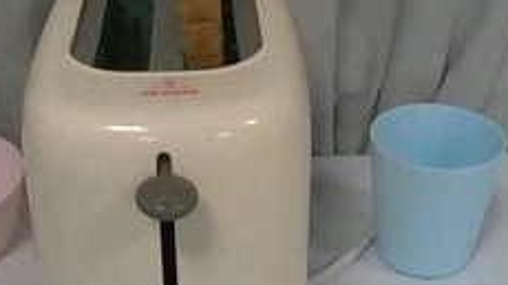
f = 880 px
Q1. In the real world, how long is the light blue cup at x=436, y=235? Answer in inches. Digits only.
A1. 4.1

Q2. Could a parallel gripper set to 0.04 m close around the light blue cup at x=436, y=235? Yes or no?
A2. No.

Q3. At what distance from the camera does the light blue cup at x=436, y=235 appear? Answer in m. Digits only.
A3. 0.500

